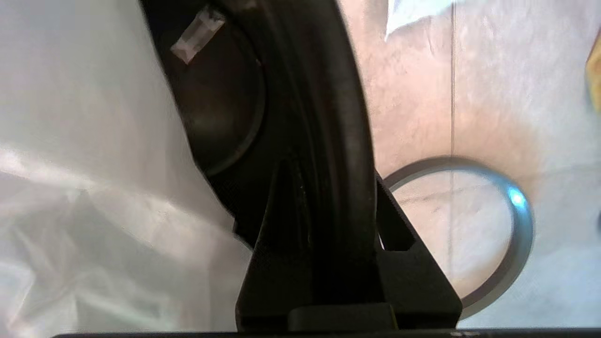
Where along the depth axis is the surface at column 419, row 117, counting from the camera? Tell me briefly.
33.6 cm.
Not the pixel distance, the real one: how far is the surface at column 571, row 63 from the surface at column 419, row 117? Tell me briefly.
About 17.3 cm apart.
Give me the direct distance from the surface at column 543, row 160 to the surface at column 474, row 26. Tell me briefly.
Close to 19.4 cm.
How far is the surface at column 408, row 86 from where the picture was taken? Tell me briefly.
Around 32.2 cm.
What distance separates the surface at column 571, row 63 from the camera? Tell me briefly.
The camera is 32.7 cm from the surface at column 571, row 63.
